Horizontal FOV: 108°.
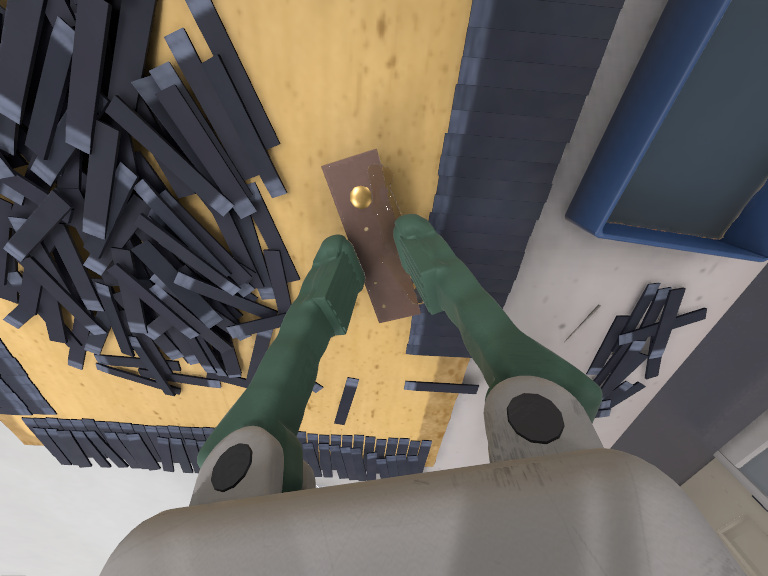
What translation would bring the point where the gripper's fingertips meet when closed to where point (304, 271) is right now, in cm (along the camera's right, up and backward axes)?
(-4.7, -0.7, -4.0)

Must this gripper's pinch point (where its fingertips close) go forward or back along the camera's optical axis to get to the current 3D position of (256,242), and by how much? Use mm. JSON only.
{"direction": "forward", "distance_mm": 28}

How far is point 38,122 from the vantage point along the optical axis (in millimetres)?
125

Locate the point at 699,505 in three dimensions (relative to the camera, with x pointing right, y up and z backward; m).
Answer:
(1.937, -1.335, -1.720)

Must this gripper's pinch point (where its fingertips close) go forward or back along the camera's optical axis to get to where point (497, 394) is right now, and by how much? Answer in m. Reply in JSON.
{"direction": "back", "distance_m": 0.077}

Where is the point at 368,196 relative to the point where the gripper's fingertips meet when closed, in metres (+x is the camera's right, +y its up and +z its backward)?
(-0.004, 0.022, 0.013)

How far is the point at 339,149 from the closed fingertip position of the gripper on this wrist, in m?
0.06

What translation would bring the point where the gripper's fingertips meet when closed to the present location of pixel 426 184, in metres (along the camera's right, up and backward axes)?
(0.025, 0.038, -0.014)

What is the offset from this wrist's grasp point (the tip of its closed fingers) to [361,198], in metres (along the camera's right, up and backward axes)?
(-0.007, 0.022, 0.013)

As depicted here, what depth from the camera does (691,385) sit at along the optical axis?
1348mm

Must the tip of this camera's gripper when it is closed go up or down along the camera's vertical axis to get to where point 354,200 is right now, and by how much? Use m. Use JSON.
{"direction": "up", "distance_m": 0.021}

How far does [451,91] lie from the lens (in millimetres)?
128

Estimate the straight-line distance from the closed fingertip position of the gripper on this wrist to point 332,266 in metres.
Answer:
0.03

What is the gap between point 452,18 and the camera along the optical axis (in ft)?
0.38

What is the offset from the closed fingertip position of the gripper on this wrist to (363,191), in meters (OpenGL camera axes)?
(-0.006, 0.024, 0.014)

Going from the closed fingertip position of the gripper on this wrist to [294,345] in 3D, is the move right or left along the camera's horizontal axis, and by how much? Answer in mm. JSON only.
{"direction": "left", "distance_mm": 26}

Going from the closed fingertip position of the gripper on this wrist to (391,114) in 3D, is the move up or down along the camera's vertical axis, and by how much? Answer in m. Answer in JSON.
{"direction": "up", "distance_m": 0.065}
